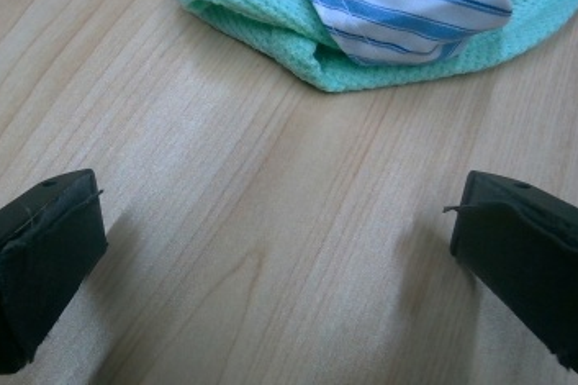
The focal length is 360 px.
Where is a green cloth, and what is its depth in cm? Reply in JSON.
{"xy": [270, 20], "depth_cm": 10.7}
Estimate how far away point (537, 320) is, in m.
0.065
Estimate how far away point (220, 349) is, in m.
0.088
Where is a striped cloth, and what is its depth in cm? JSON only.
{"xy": [392, 28], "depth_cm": 9.7}
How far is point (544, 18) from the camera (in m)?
0.124
